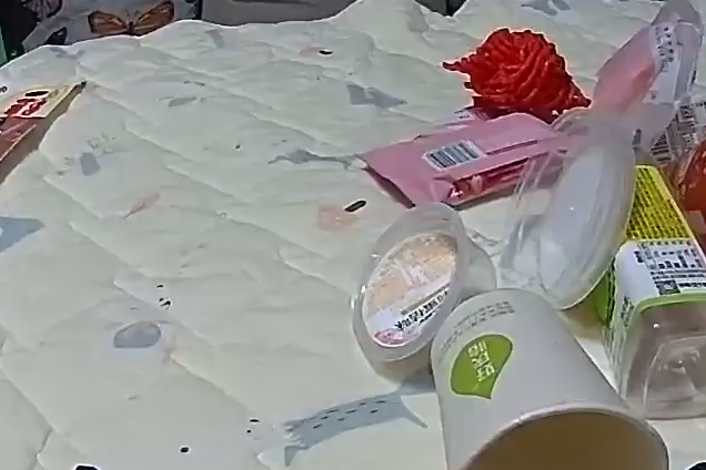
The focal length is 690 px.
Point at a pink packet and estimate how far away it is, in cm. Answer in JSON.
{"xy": [457, 163], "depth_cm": 36.9}
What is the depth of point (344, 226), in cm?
36.7
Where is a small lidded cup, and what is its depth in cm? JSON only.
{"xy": [413, 285], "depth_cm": 28.9}
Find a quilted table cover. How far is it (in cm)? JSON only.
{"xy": [171, 302], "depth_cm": 32.6}
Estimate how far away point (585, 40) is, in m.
0.578
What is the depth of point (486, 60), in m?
0.397
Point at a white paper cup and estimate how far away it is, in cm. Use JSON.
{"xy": [536, 446], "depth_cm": 19.3}
